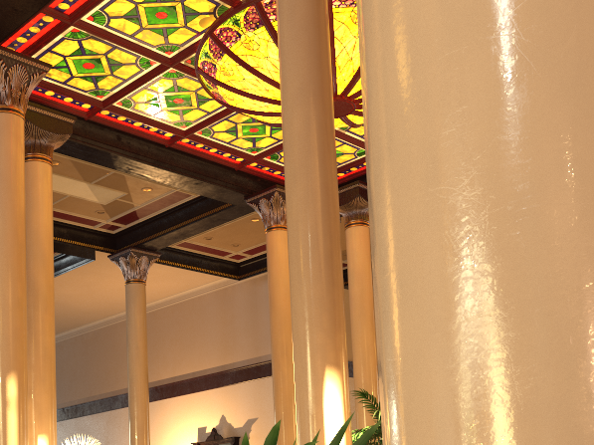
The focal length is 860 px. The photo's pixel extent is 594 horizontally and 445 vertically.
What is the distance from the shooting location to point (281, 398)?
11986 mm

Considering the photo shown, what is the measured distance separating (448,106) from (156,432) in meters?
19.4

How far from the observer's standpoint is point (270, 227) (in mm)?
12814

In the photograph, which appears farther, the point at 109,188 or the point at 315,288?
the point at 109,188

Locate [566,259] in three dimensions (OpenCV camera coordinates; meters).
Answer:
(0.21, 0.03, 0.68)

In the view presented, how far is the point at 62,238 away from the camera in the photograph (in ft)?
47.5

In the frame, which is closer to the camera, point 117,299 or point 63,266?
point 63,266

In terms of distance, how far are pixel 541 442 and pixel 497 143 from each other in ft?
0.80

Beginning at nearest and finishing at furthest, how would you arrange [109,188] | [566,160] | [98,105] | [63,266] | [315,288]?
[566,160] < [315,288] < [98,105] < [109,188] < [63,266]

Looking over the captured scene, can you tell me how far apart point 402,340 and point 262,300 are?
17.1m

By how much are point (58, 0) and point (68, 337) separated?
591 inches

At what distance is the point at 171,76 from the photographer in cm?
1023

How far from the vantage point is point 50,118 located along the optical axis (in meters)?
10.1

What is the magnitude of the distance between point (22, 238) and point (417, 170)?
27.2 feet

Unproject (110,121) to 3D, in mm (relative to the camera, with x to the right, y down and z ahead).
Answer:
(-2312, -1194, 11122)

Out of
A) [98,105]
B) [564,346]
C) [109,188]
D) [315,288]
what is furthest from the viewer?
[109,188]

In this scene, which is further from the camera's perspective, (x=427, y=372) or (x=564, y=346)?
(x=427, y=372)

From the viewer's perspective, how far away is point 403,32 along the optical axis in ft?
2.71

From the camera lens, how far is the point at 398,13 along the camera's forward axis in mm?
837

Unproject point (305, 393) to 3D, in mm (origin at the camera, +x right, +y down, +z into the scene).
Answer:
(70, 1057, 5337)

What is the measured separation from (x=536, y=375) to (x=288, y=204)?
203 inches

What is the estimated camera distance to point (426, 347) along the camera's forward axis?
733mm

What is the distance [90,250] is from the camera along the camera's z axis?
1544cm
